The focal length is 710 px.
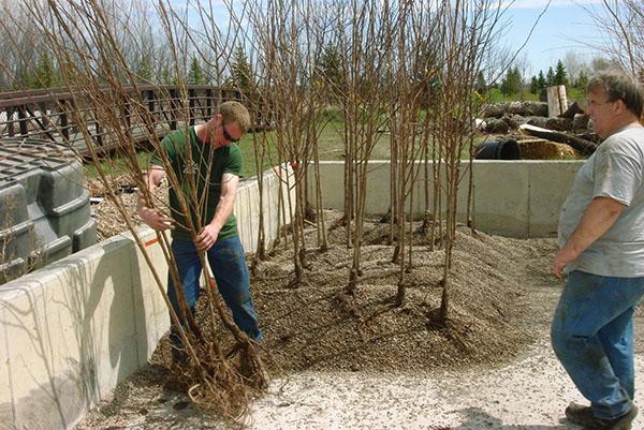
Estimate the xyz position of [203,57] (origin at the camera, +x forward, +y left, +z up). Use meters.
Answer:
(3.79, 0.63, 0.84)

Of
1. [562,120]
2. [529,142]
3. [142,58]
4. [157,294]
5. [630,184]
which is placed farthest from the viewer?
[562,120]

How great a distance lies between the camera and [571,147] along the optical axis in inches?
473

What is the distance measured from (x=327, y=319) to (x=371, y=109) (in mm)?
1650

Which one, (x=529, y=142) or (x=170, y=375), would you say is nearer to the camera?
(x=170, y=375)

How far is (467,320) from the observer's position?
491 centimetres

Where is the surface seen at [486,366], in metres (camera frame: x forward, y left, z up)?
(4.50, -1.04, -0.95)

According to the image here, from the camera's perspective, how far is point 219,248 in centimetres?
419

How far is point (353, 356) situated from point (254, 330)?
0.68 meters

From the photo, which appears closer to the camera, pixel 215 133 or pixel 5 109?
pixel 215 133

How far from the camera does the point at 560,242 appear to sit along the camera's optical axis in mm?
3377

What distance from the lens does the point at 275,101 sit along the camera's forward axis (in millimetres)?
5922

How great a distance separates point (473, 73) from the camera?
5551 millimetres

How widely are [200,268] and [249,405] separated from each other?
86 centimetres

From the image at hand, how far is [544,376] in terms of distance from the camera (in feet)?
14.1

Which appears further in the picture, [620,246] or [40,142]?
[40,142]

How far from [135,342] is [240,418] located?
91cm

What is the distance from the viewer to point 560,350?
338 cm

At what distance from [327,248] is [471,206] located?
268 cm

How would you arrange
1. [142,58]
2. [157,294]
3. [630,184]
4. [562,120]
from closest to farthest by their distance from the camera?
[630,184]
[142,58]
[157,294]
[562,120]

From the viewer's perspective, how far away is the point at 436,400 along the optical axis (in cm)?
402

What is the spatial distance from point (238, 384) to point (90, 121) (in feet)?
5.33

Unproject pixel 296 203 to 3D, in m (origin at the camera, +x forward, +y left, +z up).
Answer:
(5.59, 0.20, 0.09)
